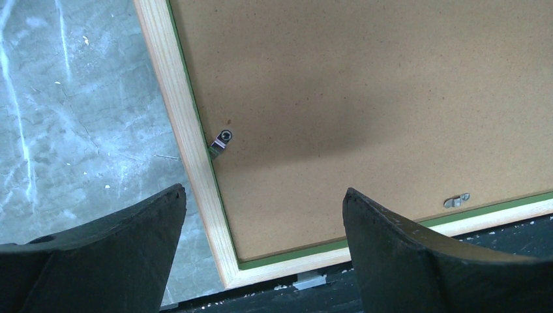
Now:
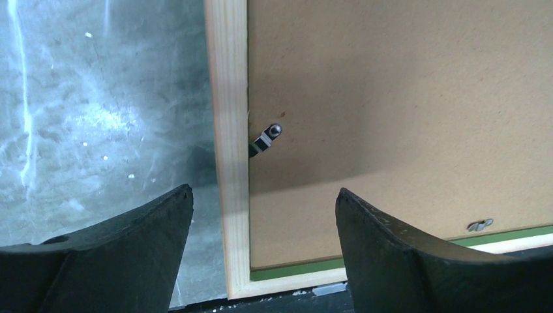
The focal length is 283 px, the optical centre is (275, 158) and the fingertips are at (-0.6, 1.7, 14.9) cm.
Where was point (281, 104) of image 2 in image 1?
[225, 113]
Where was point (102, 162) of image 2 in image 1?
[83, 177]
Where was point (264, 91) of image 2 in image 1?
[209, 105]
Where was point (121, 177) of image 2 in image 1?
[100, 188]
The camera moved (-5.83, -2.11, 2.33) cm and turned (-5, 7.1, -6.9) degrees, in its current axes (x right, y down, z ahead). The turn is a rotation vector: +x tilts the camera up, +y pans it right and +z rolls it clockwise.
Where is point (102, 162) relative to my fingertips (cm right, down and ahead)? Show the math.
Same point in image 1: (83, 177)
Lens distortion: small
With the camera's turn undone = (83, 177) rotated by (5, -7.1, 6.9) degrees = (27, 125)
Parallax in x = 27 - 102 = -75 px
Pixels from centre = 27 - 275 = -248 px
Depth = (focal length · move right - pixels from centre · move ahead) / parallax = (283 · (-5.83) - (-248) · 2.33) / (-75) = (-1649.89 - (-577.84)) / (-75) = -1072.05 / (-75) = 14.3 cm
Right of the camera ≈ -8.9 cm
Down from the camera ≈ 0.2 cm
From the fingertips = (right, down, depth) - fingertips = (-8.9, 0.2, 14.3) - (-0.6, 1.7, 14.9) = (-8.3, -1.5, -0.6) cm
Is that point where the fingertips would close? no
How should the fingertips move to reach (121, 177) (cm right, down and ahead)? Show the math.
Same point in image 1: (100, 188)
Lens distortion: small
With the camera's turn undone = (100, 188) rotated by (5, -7.1, 6.9) degrees = (47, 139)
Parallax in x = 47 - 121 = -74 px
Pixels from centre = 47 - 275 = -228 px
Depth = (focal length · move right - pixels from centre · move ahead) / parallax = (283 · (-5.83) - (-228) · 2.33) / (-74) = (-1649.89 - (-531.24)) / (-74) = -1118.65 / (-74) = 15.1 cm
Right of the camera = (x - centre x) · depth / focal length = (121 - 275) · 15.1 / 283 = -8.2 cm
Down from the camera = (y - centre y) · depth / focal length = (177 - 158) · 15.1 / 283 = 1.0 cm
From the fingertips = (right, down, depth) - fingertips = (-8.2, 1.0, 15.1) - (-0.6, 1.7, 14.9) = (-7.6, -0.7, 0.2) cm
Is that point where the fingertips would close? no
